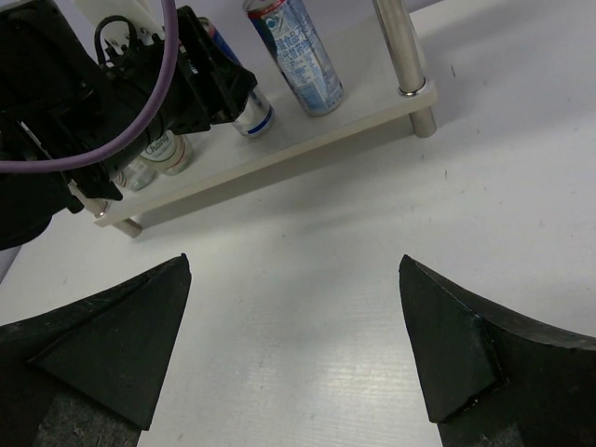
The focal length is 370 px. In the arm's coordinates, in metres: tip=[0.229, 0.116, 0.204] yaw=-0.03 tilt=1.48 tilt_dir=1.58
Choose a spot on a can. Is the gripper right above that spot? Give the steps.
Can: at (282, 22)
Where the gripper would land: (414, 368)
Gap right in the image ~ -0.033 m
Gap up in the image ~ 0.266 m
Image right, in the arm's axes = (cos(yaw), sin(yaw)) = (cos(-0.03), sin(-0.03)) = (1.000, -0.030)
Image up, in the arm's axes = (-sin(yaw), cos(yaw)) = (0.030, 1.000)
Move = gap right * image right + gap up * image up = -0.033 * (1.000, -0.030) + 0.266 * (0.030, 1.000) = (-0.025, 0.267) m
Target = tip + move = (0.229, 0.116) + (-0.025, 0.267) = (0.204, 0.383) m
Length of the move = sqrt((-0.025)**2 + 0.267**2) = 0.268 m
Lined up (within 0.02 m)? 0.268 >= 0.02, so no
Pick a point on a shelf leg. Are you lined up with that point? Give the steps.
Shelf leg: at (392, 13)
Where the gripper would land: (414, 368)
Gap right in the image ~ 0.059 m (as if seen from straight overhead; perspective puts the point's pixel left of the landing spot)
Gap up in the image ~ 0.249 m
Image right, in the arm's axes = (cos(yaw), sin(yaw)) = (cos(-0.03), sin(-0.03)) = (1.000, -0.030)
Image up, in the arm's axes = (-sin(yaw), cos(yaw)) = (0.030, 1.000)
Move = gap right * image right + gap up * image up = 0.059 * (1.000, -0.030) + 0.249 * (0.030, 1.000) = (0.066, 0.247) m
Target = tip + move = (0.229, 0.116) + (0.066, 0.247) = (0.295, 0.363) m
Length of the move = sqrt(0.066**2 + 0.247**2) = 0.256 m
Lined up (within 0.02 m)? 0.256 >= 0.02, so no
